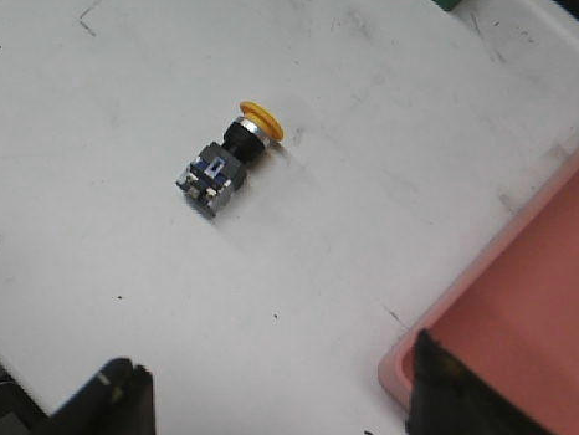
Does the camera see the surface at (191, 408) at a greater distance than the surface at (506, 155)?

Nope.

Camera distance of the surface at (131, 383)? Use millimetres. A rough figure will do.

99

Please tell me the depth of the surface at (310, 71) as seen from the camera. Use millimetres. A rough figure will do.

466

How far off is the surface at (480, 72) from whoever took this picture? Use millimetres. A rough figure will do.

474

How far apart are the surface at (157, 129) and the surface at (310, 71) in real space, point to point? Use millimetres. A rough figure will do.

123

